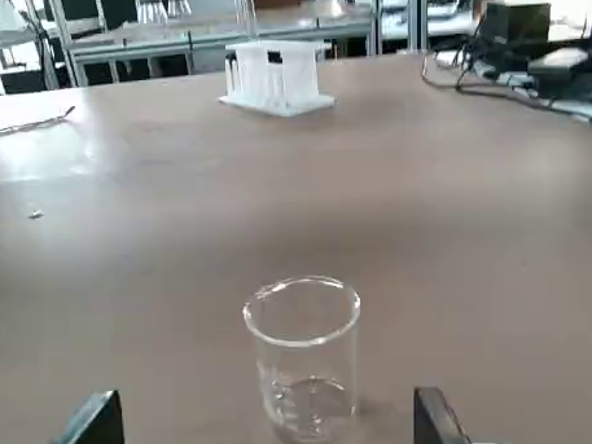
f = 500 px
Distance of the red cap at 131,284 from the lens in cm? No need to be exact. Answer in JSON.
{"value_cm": null}
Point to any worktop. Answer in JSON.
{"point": [144, 232]}
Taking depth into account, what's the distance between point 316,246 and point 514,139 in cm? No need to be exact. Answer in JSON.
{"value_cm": 33}
